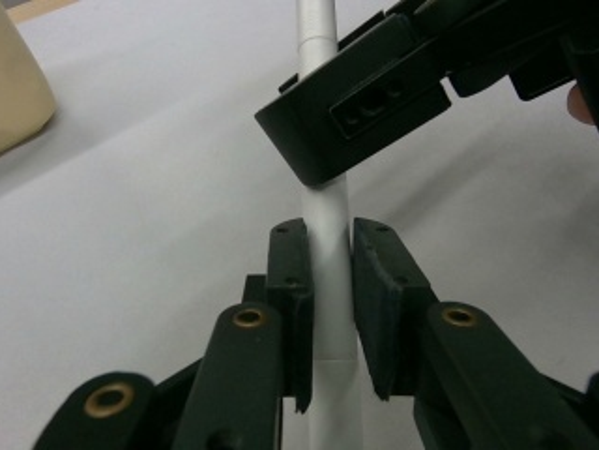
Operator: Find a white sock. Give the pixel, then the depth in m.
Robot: Not in view
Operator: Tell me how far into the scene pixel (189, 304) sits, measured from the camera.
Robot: 0.160 m
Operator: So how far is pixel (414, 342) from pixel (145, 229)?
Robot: 0.145 m
